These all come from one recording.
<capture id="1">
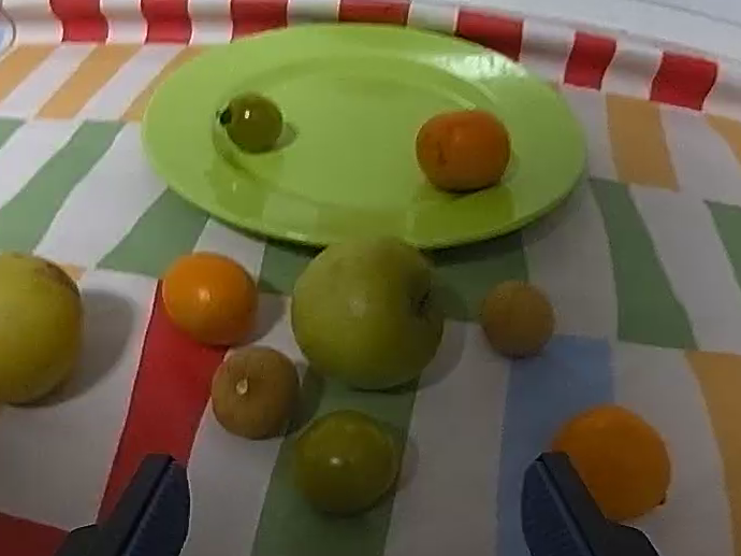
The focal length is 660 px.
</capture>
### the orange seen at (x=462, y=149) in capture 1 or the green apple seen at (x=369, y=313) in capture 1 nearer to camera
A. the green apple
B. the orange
A. the green apple

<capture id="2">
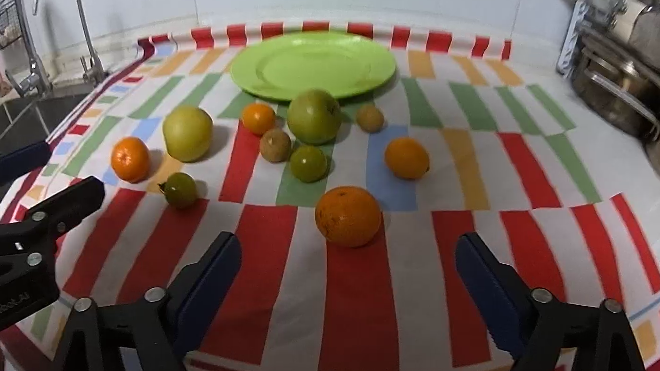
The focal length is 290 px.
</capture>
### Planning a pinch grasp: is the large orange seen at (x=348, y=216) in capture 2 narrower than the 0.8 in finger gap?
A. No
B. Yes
A. No

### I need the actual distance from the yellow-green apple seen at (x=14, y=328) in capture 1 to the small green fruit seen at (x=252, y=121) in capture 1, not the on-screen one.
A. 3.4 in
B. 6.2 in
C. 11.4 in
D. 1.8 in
B. 6.2 in

